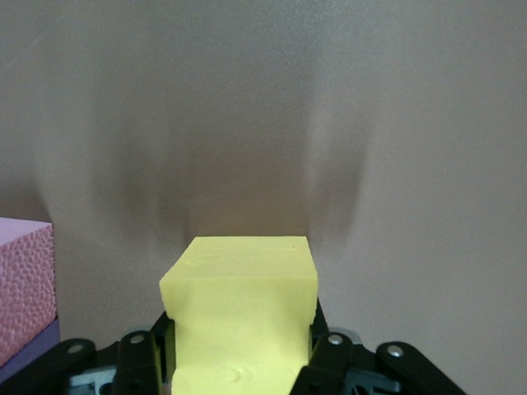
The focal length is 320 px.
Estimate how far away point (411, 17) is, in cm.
15.6
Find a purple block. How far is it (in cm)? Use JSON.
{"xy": [46, 339], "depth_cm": 18.0}
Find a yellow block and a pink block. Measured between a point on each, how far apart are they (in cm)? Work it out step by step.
Yellow block: pixel (239, 295), depth ≈ 12.6 cm
Pink block: pixel (28, 308), depth ≈ 16.3 cm
Offset across the image ≈ 11.4 cm
Depth offset = 16.3 - 12.6 = 3.7 cm
Distance = √(offset across the image² + depth offset²) = √(11.4² + 3.7²) = 12.0 cm
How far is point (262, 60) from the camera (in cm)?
15.9
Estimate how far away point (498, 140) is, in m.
0.169
